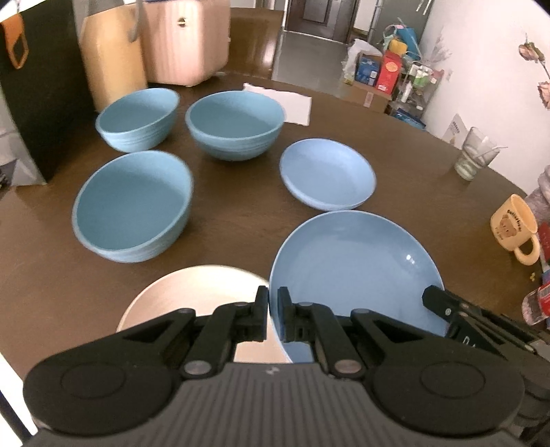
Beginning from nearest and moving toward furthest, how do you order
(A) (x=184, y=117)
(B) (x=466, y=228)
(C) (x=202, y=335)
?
1. (C) (x=202, y=335)
2. (B) (x=466, y=228)
3. (A) (x=184, y=117)

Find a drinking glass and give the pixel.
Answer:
(476, 153)

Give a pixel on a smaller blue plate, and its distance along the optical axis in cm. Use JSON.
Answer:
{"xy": [327, 174], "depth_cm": 39.3}

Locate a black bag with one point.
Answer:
(31, 93)

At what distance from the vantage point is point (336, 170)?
39.7cm

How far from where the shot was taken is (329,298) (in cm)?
18.1

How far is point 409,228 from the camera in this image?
1.179ft

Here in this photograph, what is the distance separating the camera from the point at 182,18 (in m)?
0.371

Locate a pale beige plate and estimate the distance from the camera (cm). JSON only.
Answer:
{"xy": [193, 296], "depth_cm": 25.8}

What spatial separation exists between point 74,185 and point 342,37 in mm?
4780

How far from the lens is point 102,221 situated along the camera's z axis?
273 mm

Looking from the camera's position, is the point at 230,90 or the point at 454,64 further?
the point at 454,64

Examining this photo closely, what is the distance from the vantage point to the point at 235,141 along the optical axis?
317 mm

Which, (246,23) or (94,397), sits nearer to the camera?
(94,397)

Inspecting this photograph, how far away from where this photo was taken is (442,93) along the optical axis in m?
1.328

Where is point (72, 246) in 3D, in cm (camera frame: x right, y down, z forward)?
(-28.3, 2.4, 28.1)

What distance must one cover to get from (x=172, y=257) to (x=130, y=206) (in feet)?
0.306

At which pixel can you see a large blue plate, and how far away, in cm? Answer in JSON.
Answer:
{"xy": [358, 268], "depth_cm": 19.4}

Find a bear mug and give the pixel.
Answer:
(514, 227)

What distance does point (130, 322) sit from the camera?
0.719 ft

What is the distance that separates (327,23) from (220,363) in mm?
4946

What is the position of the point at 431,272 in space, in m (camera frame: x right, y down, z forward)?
(0.129, 0.035, 0.178)

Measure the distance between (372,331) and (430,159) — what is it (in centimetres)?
54.8
